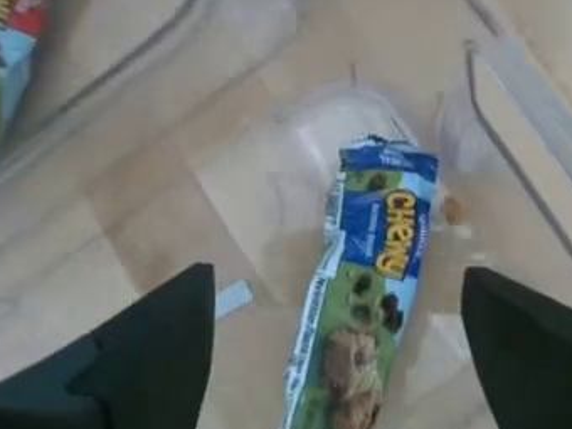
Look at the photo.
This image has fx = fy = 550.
The extra depth of point column 446, row 365 over point column 564, row 407 is 14 centimetres.
In camera coordinates, point column 95, row 224 has a depth of 24 centimetres.
The estimated depth of point column 492, row 369 from the camera is 9 centimetres.
The camera is separated from point column 206, row 423 by 23 centimetres.
Relative to the camera, point column 130, row 227 sits at a depth of 24 centimetres.
